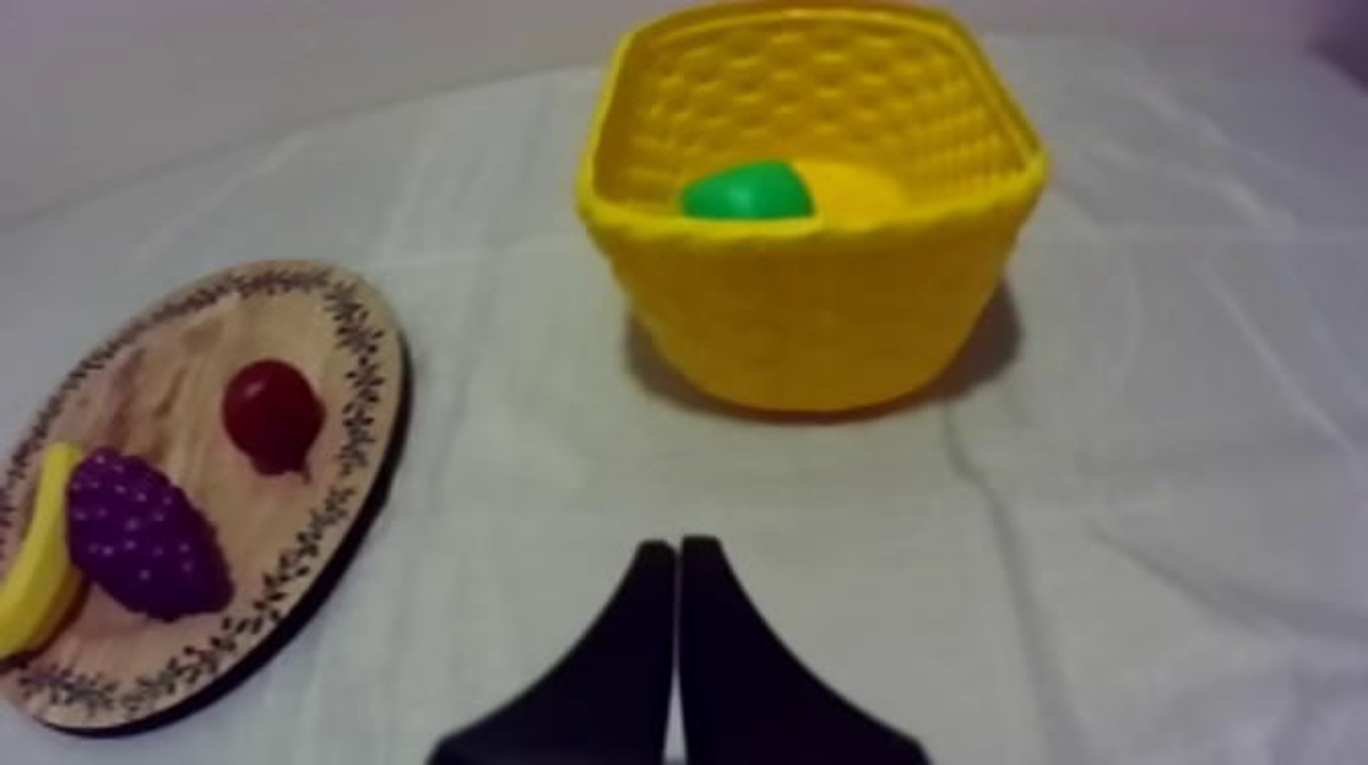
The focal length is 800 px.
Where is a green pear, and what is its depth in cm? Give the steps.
Position in the image: (748, 192)
Opposite edges: (680, 194), (808, 187)
Size in pixels = √((808 − 680)² + (194 − 187)²) = 128 px
Actual size ≈ 6.1 cm
Depth = focal length × actual size / size in pixels = 800 × 6.1 / 128 = 38.1 cm
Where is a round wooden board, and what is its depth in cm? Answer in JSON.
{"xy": [182, 367], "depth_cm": 39.5}
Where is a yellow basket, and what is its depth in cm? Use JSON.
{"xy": [815, 306], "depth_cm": 27.2}
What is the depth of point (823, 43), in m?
0.403
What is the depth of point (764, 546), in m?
0.292
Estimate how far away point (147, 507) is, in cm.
27.4
